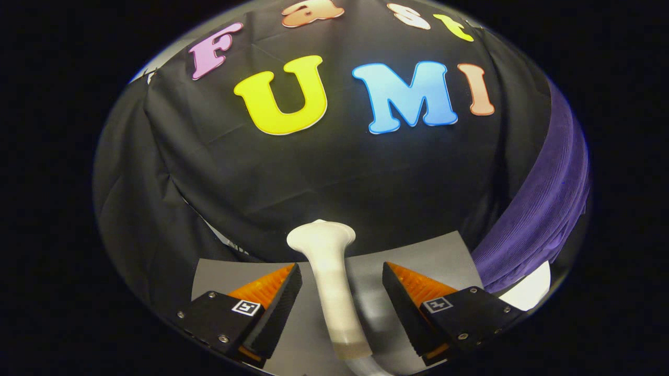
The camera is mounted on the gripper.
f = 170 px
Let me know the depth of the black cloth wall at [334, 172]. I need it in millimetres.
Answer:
652 mm
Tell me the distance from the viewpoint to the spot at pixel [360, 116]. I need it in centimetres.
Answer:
52.9 cm
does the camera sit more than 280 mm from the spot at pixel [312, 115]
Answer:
yes
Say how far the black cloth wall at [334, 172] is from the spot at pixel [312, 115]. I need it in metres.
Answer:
0.261 m
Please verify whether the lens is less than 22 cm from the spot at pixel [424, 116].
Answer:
no
